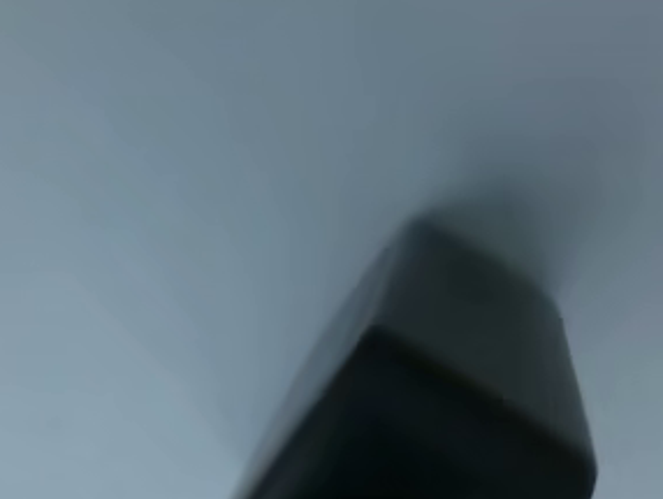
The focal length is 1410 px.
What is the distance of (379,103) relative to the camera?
265mm

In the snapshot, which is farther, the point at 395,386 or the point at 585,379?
the point at 585,379

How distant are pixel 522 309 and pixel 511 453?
0.071m

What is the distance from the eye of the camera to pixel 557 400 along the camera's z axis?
191mm

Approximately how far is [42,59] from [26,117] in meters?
0.012

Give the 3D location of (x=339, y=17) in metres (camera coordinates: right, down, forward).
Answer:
(0.002, -0.043, 0.263)

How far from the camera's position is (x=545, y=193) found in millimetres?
266

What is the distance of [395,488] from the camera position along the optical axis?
0.170m

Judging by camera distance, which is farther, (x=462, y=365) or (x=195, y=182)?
(x=195, y=182)

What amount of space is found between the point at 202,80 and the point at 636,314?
0.092 metres

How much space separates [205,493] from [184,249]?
0.049 m

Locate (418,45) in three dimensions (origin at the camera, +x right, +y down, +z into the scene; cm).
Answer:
(1.6, -3.8, 26.3)

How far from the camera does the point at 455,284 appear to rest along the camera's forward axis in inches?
8.89

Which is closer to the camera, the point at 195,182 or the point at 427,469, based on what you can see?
the point at 427,469

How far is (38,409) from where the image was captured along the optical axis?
28.0 centimetres

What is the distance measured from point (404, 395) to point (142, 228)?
0.114 meters

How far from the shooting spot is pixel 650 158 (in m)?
0.264

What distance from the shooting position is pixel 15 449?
0.926ft

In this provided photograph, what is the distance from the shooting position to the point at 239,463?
0.279 metres

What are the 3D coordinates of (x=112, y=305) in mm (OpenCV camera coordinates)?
(-43, 11, 276)

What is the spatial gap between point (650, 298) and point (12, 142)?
12.4 cm
